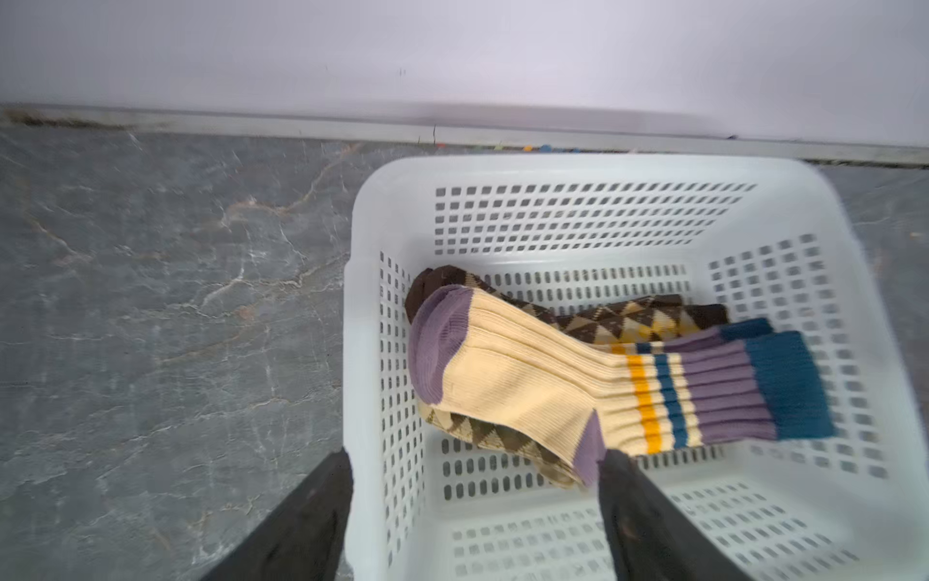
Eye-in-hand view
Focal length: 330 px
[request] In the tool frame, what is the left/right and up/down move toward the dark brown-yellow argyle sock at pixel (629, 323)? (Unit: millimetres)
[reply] 143 mm right, then 71 mm down
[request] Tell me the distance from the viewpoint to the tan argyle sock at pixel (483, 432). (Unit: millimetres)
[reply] roughly 256 mm
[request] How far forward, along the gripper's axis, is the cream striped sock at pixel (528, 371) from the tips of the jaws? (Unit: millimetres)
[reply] roughly 119 mm
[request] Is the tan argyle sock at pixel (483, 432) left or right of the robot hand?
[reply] right
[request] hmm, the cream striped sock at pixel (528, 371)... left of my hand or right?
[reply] right
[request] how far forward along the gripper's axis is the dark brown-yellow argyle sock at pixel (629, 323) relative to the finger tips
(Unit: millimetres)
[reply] roughly 184 mm
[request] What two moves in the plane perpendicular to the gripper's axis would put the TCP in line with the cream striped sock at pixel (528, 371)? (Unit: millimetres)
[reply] 43 mm right, then 67 mm down
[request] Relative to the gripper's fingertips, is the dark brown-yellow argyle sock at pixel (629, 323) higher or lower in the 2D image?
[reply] higher
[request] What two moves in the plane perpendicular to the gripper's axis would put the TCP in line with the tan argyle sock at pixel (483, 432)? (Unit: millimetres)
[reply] 12 mm right, then 123 mm down
